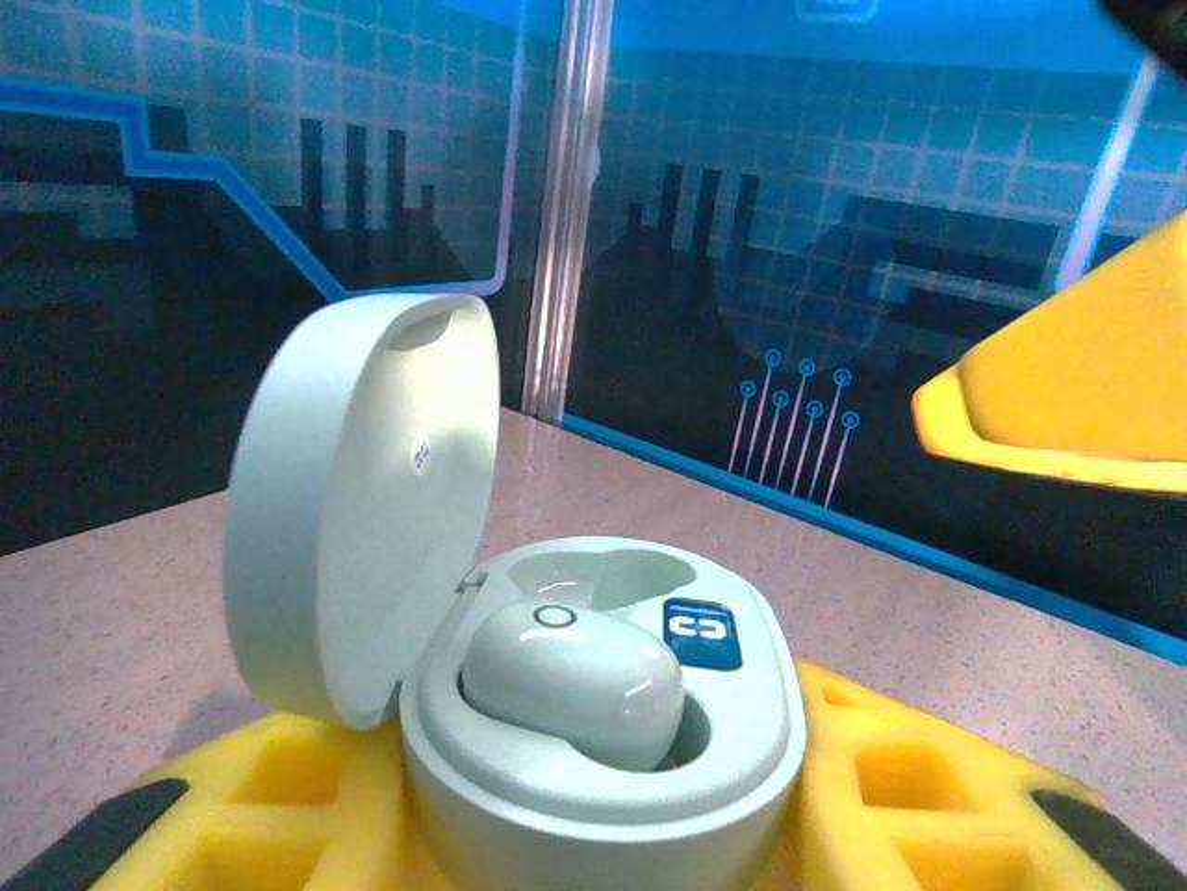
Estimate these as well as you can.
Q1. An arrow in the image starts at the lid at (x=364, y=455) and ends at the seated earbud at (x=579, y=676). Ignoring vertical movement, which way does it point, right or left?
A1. right

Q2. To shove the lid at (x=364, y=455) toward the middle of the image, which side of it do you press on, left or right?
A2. left

